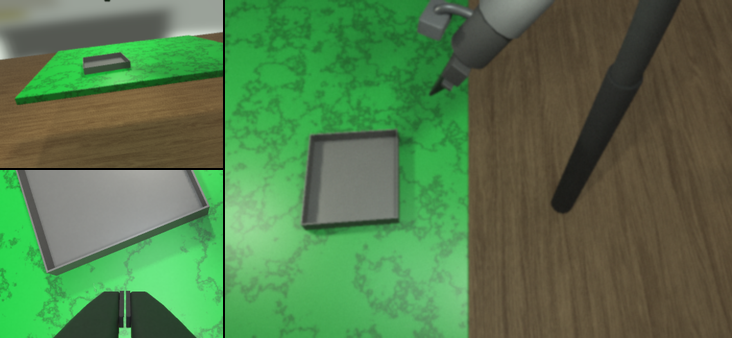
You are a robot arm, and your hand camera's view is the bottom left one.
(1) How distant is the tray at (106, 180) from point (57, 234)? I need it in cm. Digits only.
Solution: 10.0
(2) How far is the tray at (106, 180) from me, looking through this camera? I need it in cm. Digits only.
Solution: 43.2
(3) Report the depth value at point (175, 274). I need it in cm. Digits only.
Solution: 39.2
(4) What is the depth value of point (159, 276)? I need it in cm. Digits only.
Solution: 39.6
